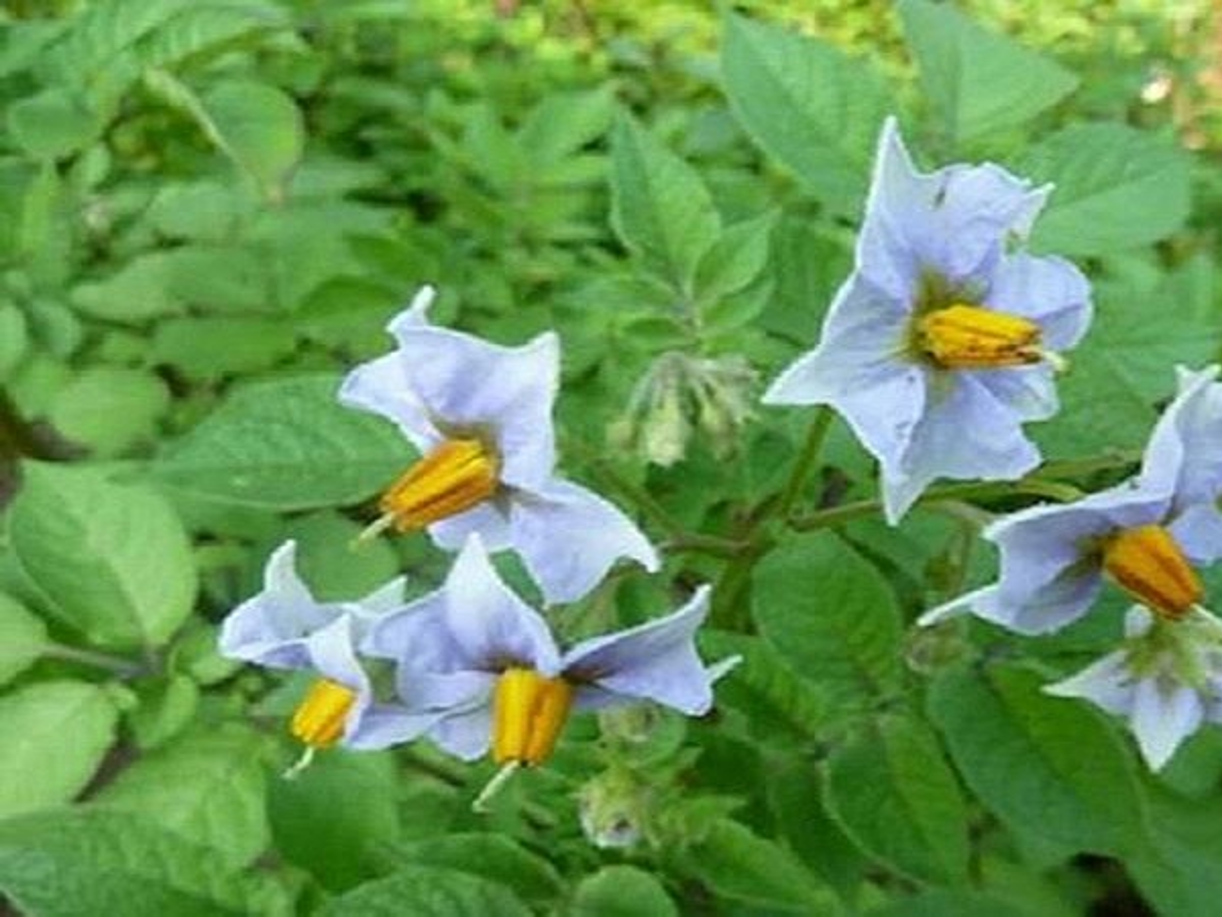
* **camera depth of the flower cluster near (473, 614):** 11.1 in
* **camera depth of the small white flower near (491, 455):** 11.5 in
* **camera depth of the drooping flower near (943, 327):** 11.4 in
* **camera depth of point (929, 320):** 11.4 in
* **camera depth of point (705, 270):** 13.5 in
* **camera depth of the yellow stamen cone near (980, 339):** 11.3 in
